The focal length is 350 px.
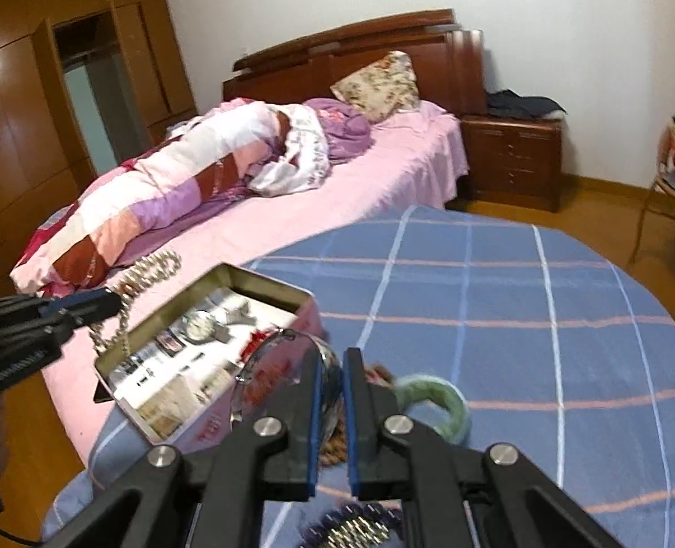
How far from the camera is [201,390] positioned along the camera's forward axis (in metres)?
0.294

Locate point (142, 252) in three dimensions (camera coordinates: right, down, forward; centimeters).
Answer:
(-60.4, -6.7, 94.2)

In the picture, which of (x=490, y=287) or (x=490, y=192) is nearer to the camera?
(x=490, y=287)

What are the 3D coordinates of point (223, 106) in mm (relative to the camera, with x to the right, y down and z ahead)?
(-402, -597, 1066)

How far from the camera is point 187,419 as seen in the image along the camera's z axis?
26.7 centimetres

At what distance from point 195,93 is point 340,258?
10.998ft

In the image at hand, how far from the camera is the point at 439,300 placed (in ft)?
1.119

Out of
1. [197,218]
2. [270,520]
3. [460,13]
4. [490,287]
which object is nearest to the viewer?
[270,520]

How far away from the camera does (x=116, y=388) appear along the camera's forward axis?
0.285 m

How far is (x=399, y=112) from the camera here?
1579mm

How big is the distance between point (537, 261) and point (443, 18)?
5.897ft

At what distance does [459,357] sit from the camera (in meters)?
0.280

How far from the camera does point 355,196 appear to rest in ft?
3.256

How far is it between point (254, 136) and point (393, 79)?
0.950 m

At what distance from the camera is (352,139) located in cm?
128.9

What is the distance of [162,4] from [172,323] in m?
3.634

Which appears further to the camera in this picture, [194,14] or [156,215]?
[194,14]

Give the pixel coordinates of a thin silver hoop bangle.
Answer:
(271,346)
